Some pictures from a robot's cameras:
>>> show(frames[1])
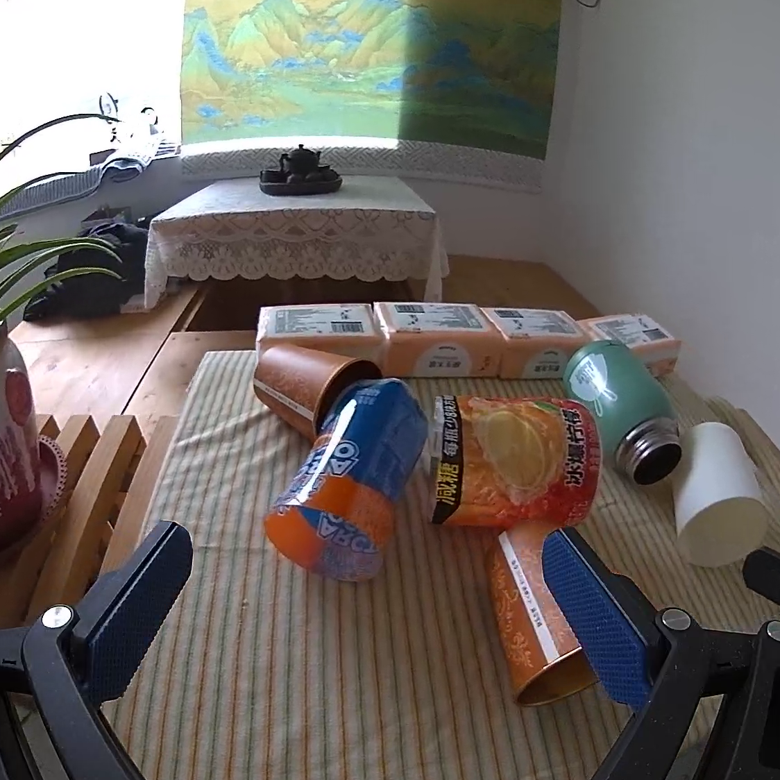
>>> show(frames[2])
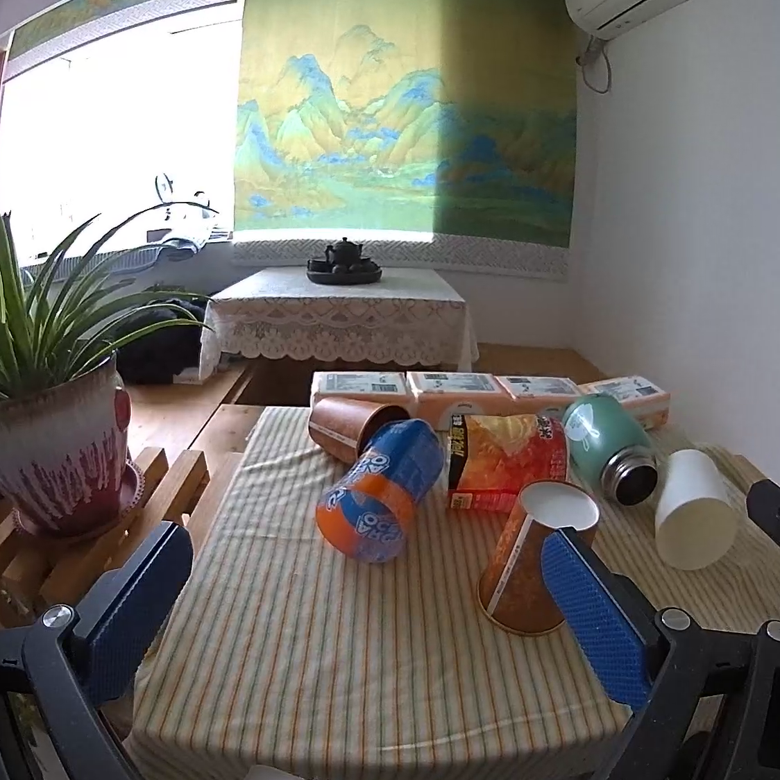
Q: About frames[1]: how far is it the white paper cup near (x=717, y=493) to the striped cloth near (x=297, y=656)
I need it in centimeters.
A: About 28.2 centimetres apart.
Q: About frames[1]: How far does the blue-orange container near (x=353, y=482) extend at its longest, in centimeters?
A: About 12.9 centimetres, I think.
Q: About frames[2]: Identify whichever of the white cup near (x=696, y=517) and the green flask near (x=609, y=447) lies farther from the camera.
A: The green flask is the farther one.
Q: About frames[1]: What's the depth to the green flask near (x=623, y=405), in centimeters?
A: 28.8 centimetres or so.
